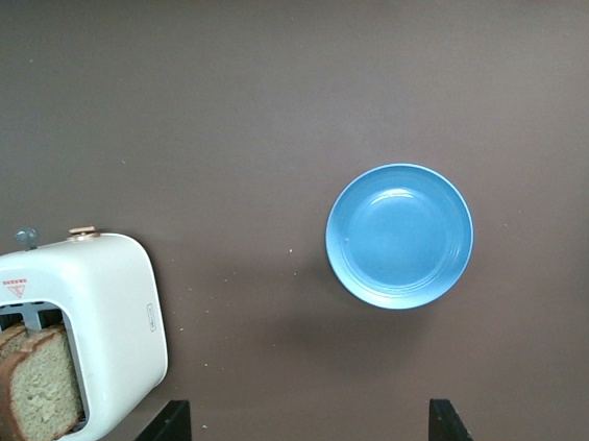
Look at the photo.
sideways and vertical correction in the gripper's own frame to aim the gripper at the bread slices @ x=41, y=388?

Left: 28.1 cm / down: 9.0 cm.

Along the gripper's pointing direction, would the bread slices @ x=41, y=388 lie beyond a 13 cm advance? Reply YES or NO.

YES.

